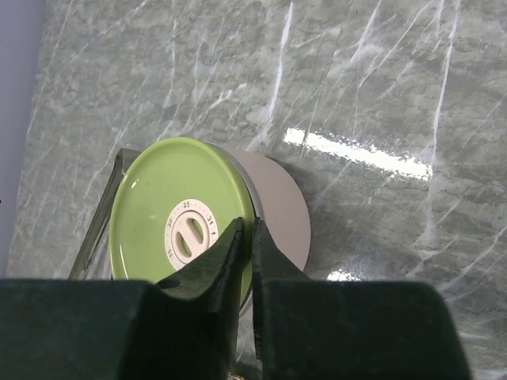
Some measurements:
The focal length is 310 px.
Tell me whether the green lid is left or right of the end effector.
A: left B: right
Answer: A
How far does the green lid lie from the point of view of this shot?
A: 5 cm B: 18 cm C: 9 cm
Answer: B
